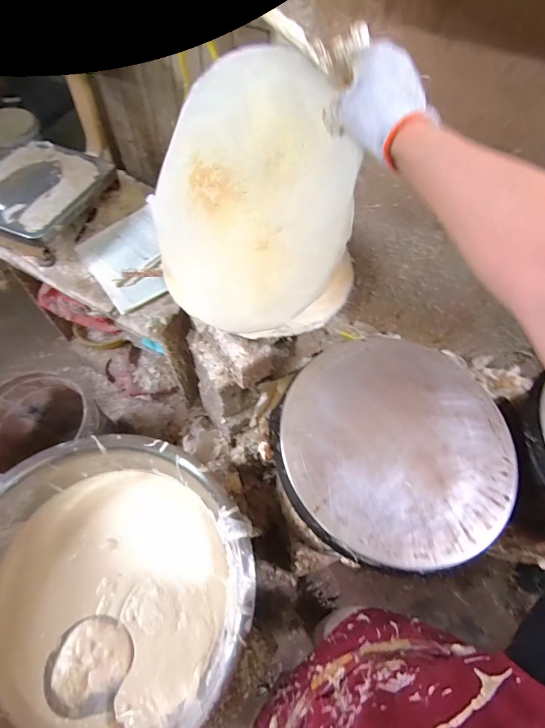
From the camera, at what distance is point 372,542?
549mm

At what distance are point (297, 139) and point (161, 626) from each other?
0.88 meters

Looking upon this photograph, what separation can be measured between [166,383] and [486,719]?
4.072 ft

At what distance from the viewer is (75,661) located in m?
0.44

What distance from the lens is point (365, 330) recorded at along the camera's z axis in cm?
124.3

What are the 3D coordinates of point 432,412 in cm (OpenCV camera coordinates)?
(28.1, 8.5, 64.1)

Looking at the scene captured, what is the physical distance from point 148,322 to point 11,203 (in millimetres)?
450

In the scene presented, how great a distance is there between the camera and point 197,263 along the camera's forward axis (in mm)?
612

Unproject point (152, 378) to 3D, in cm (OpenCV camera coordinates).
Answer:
(-43.3, 5.3, 132.7)

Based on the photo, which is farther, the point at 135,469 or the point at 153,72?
the point at 153,72

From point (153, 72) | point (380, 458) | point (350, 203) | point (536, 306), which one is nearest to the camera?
point (536, 306)

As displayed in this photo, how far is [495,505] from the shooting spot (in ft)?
1.91

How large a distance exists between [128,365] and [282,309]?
38.89 inches

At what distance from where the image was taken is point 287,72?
17.98 inches

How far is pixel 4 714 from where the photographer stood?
0.64 m

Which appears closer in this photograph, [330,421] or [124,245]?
[330,421]

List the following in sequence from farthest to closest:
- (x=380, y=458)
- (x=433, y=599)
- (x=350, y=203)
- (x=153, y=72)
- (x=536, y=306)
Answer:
(x=433, y=599), (x=153, y=72), (x=380, y=458), (x=350, y=203), (x=536, y=306)

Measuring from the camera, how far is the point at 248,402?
103.9cm

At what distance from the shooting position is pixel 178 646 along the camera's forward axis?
2.317 ft

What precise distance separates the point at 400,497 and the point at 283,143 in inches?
21.24

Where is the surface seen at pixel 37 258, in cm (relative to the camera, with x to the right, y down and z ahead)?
(-58.8, -26.2, 91.7)

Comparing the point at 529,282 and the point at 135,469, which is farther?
the point at 135,469

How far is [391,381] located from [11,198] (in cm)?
98.6
